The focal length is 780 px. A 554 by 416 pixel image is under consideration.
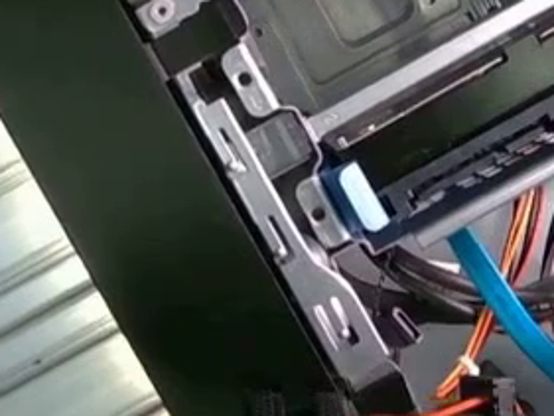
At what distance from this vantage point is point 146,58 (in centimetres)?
16.4

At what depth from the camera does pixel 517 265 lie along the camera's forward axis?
0.281 metres

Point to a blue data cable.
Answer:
[523,324]

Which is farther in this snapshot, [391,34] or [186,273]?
[391,34]

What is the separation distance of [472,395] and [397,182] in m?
0.051

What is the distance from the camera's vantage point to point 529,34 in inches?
7.29

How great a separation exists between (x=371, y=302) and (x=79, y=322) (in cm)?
14.2

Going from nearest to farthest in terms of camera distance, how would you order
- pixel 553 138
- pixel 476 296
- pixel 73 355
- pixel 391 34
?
pixel 553 138, pixel 476 296, pixel 391 34, pixel 73 355

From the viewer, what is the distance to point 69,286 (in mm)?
350

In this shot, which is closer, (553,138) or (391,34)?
(553,138)

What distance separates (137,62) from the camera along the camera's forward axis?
0.165m

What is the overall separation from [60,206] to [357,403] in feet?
0.262

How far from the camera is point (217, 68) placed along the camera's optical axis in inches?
7.06

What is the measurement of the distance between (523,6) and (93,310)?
23.8 cm

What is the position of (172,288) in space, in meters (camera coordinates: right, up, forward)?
(-0.023, -0.017, 0.173)

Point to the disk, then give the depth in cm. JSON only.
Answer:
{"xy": [553, 146], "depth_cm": 19.6}

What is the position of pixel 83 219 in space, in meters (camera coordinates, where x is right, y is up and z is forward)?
(-0.042, -0.002, 0.170)

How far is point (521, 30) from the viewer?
0.608 ft

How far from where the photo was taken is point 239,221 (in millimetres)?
171
